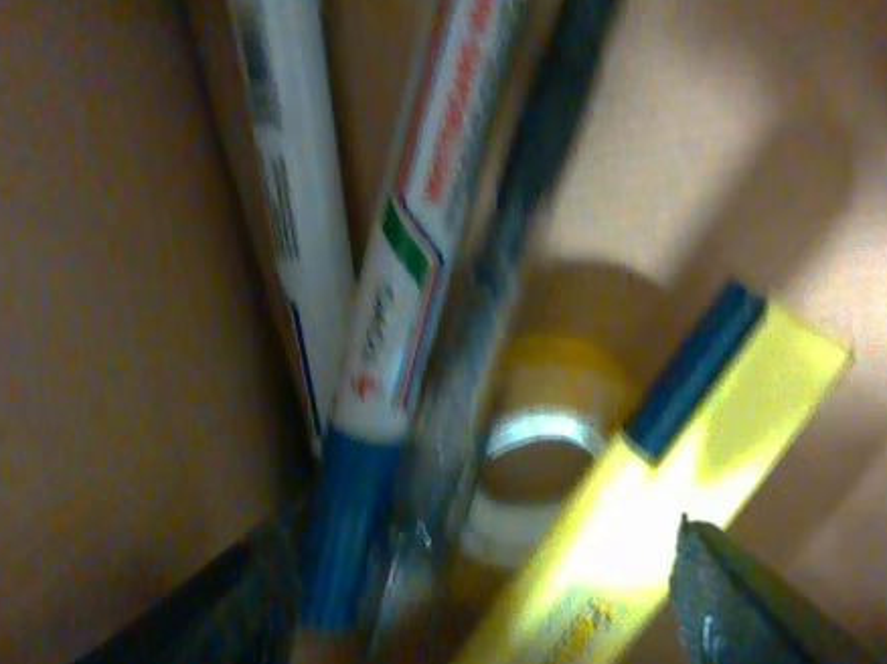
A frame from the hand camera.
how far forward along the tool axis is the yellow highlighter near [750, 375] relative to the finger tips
2.1 centimetres or so.
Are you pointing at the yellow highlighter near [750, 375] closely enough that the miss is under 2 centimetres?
No
